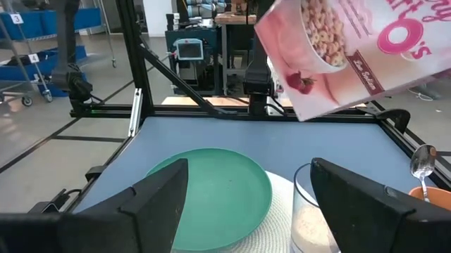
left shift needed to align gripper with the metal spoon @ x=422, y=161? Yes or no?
no
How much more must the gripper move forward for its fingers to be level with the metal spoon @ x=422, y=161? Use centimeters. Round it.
around 18 centimeters
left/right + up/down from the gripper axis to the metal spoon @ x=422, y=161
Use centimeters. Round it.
26 centimeters to the right / 10 centimeters down
